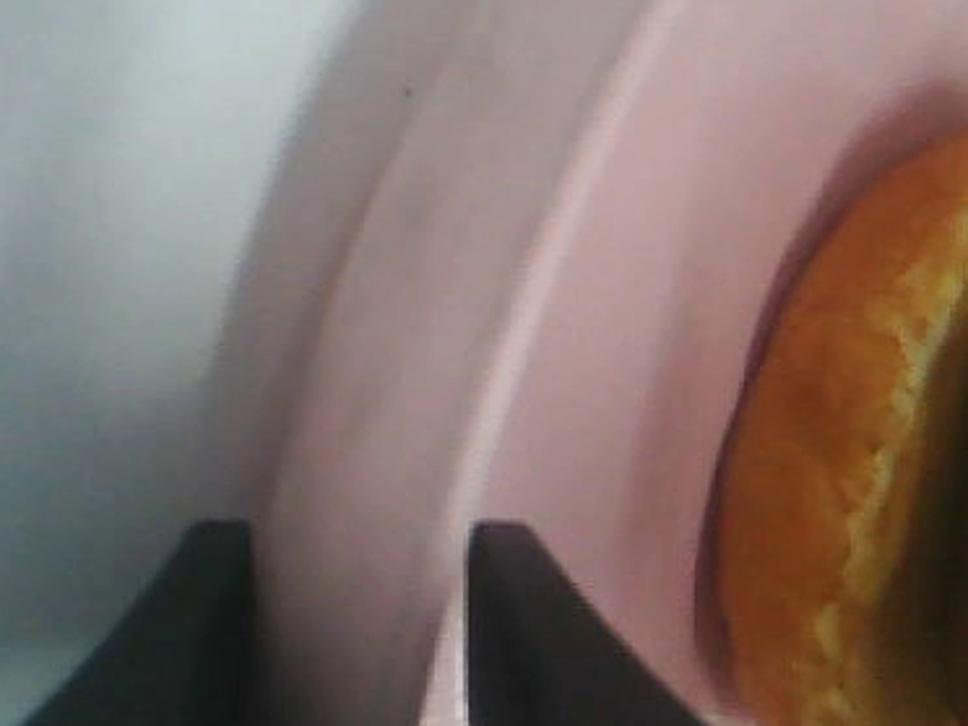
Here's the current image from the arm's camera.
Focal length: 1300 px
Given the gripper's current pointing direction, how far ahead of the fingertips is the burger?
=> 1.4 inches
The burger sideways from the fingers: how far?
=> 2.8 inches to the right
